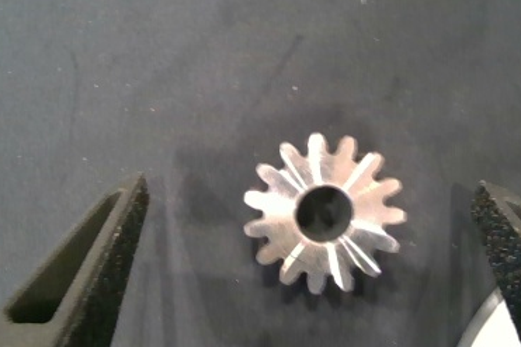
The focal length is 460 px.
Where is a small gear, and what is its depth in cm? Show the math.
Location: (323, 221)
Edge pixels: (325, 139), (325, 284)
Apparent span = 284 − 139 = 145 px
True span ≈ 4.5 cm
Depth = focal length × true span ÷ apparent span = 460 × 4.5 ÷ 145 = 14.3 cm
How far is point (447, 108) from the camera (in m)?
0.14
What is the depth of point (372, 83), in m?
0.14
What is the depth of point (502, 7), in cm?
13.9
